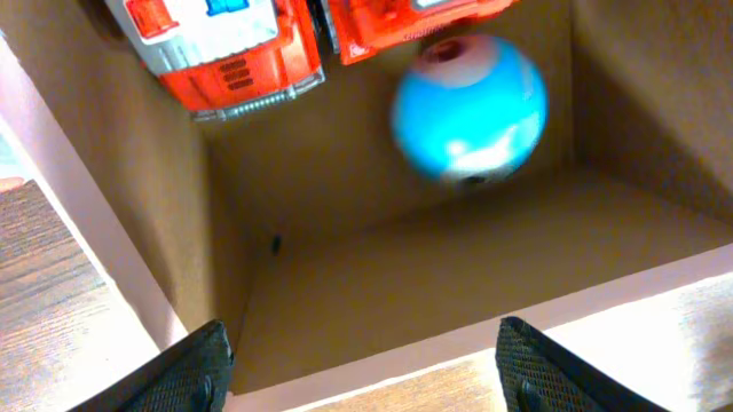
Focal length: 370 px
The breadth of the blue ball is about 2.4 inches.
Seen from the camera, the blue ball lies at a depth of 5.6 inches.
